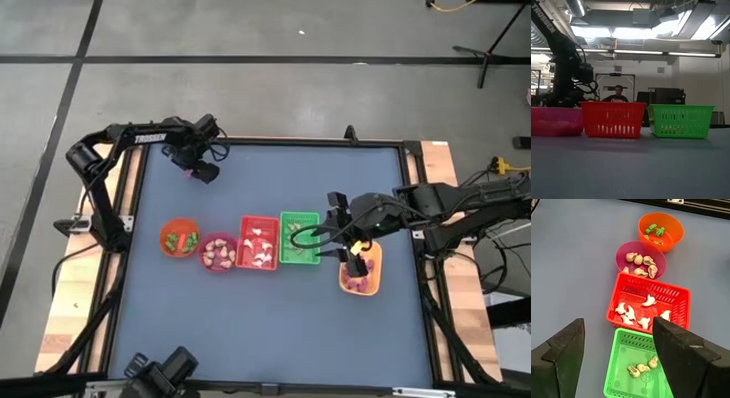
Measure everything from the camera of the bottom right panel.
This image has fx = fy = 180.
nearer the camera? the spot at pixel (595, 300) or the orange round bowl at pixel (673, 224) the spot at pixel (595, 300)
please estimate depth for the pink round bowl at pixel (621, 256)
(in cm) ~44.1 cm
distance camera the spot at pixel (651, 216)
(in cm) ~50.2 cm
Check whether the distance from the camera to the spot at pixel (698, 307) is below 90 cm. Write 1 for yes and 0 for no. 1
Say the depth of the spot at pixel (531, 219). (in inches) ~18.7 in
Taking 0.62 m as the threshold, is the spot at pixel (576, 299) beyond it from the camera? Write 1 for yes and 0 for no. 0
